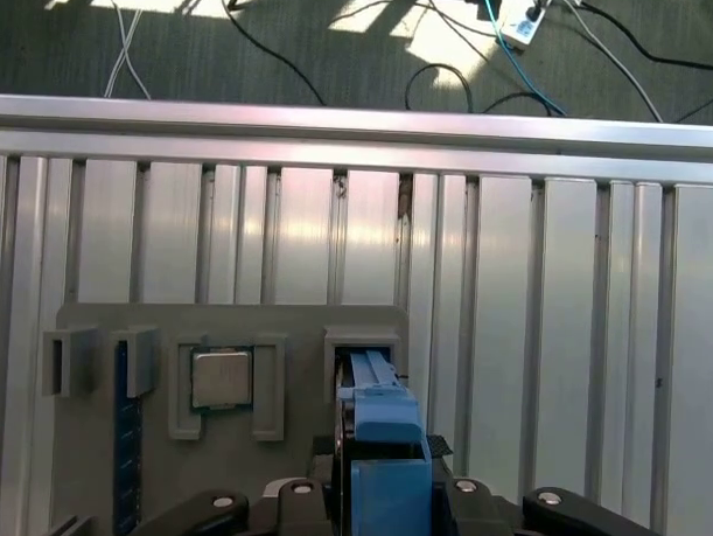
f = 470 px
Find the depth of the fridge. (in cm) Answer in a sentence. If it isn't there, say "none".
none
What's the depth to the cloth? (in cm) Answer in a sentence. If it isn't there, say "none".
none
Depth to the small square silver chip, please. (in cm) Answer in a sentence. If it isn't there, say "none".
I'd say 25.6 centimeters.
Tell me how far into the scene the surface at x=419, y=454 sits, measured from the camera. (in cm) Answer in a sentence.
I'd estimate 12.7 centimeters.
